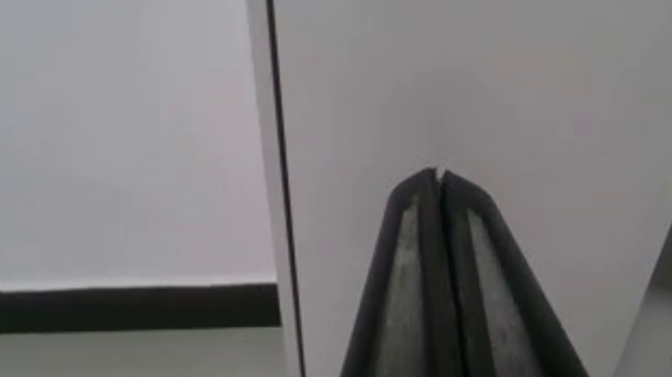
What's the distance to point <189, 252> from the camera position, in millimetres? It's 808 millimetres away.
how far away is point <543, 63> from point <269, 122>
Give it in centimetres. I'd say 14.3 centimetres.
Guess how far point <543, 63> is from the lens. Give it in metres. 0.362 metres or so.
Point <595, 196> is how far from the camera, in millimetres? It's about 421 millimetres away.
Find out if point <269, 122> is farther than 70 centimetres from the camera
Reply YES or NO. NO
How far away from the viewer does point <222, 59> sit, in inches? Approximately 26.1 inches.
